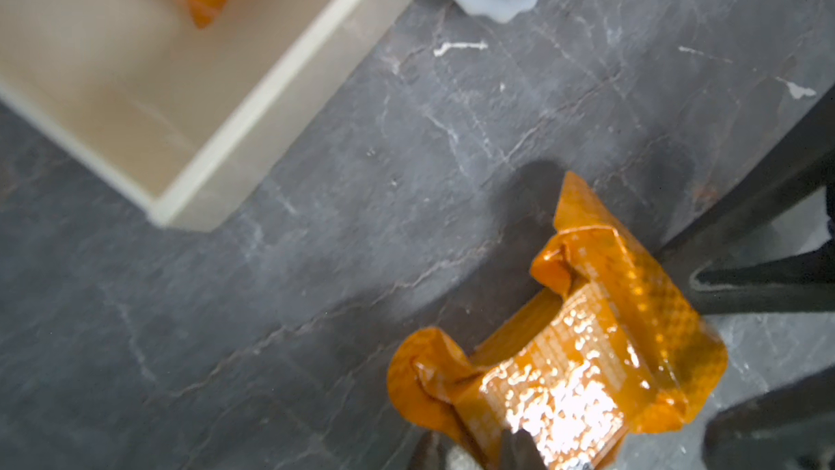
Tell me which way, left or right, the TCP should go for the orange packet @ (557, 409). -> right
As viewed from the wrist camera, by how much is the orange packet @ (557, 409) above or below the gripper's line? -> up by 0.4 centimeters
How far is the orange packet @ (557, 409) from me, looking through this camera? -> approximately 9.8 centimeters
